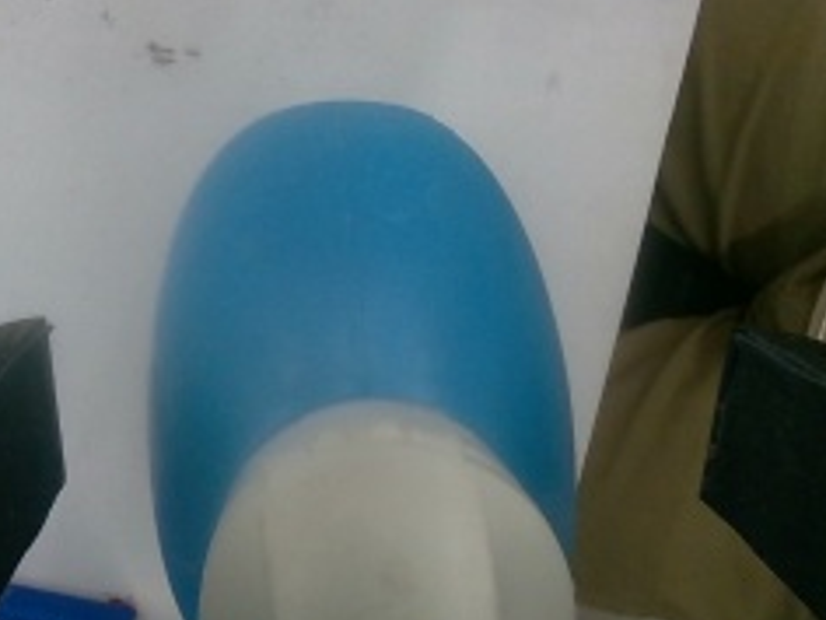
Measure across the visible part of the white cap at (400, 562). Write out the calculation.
Actual size ≈ 3.1 cm
Endpoints: (208, 562), (565, 562)
Size in the image = 565 − 208 = 357 px
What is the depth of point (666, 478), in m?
0.39
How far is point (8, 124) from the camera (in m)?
0.24
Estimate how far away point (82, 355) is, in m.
0.25
